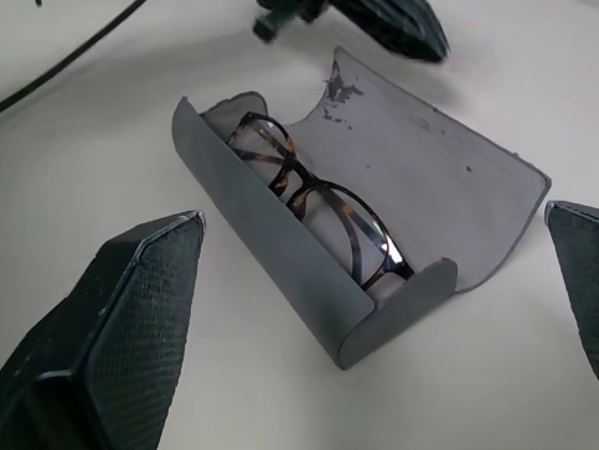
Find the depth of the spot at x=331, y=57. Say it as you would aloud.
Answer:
Fourteen inches.
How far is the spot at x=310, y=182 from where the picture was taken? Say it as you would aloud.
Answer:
Ten inches.
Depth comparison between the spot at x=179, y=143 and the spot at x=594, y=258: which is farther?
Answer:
The spot at x=179, y=143.
